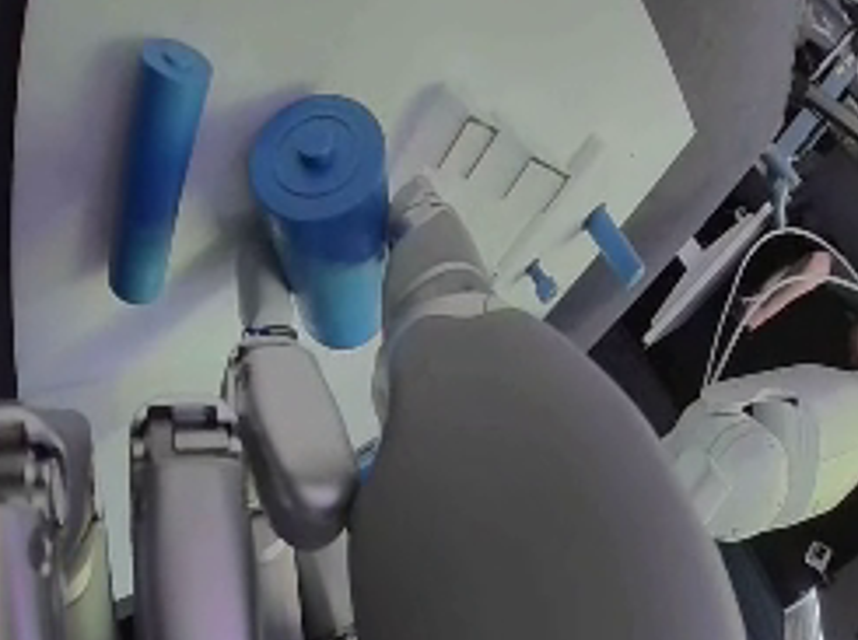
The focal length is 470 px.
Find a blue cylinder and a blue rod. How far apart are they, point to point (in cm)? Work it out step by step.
Blue cylinder: at (327, 211), depth ≈ 10.0 cm
Blue rod: at (155, 166), depth ≈ 8.3 cm
Difference across the image ≈ 3.3 cm
Depth difference = 10.0 - 8.3 = 1.7 cm
Total distance = √(difference across the image² + depth difference²) = √(3.3² + 1.7²) = 3.7 cm
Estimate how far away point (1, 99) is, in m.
0.069
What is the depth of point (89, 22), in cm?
6.8
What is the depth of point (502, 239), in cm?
19.7
